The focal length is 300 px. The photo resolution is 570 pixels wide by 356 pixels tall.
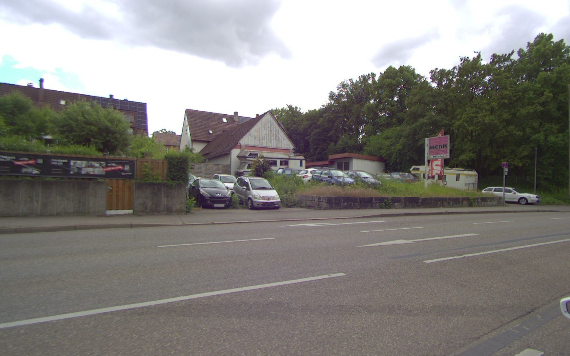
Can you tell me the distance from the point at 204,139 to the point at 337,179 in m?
34.5

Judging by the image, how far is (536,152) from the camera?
3315 cm

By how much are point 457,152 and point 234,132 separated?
25782mm

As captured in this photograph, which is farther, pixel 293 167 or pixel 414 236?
pixel 293 167

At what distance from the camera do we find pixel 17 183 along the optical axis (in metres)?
10.1

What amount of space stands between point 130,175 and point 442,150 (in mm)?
18767

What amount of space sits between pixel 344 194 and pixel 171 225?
9.65 metres

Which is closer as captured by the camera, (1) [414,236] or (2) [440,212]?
(1) [414,236]

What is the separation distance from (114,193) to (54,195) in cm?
185

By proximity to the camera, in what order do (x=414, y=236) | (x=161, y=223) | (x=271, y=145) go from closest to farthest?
(x=414, y=236) < (x=161, y=223) < (x=271, y=145)

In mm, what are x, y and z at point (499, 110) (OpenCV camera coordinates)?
(22380, -6752, 31237)

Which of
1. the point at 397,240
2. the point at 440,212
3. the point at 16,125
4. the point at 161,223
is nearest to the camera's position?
the point at 397,240

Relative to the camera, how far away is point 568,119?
2844cm

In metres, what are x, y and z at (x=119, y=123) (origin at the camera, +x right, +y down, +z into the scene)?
(-11.16, -3.54, 20.26)

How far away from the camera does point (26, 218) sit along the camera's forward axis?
8.96 m

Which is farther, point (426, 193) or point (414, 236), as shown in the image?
point (426, 193)

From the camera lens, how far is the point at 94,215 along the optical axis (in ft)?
33.8

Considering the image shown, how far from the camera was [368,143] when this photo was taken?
4592cm

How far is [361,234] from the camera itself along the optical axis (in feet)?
27.8

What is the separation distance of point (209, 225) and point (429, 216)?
9738 millimetres

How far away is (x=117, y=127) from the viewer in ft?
66.5

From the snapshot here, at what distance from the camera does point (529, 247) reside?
7.12 meters

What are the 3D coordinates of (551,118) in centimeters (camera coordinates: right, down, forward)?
(2800, -600, 3139)
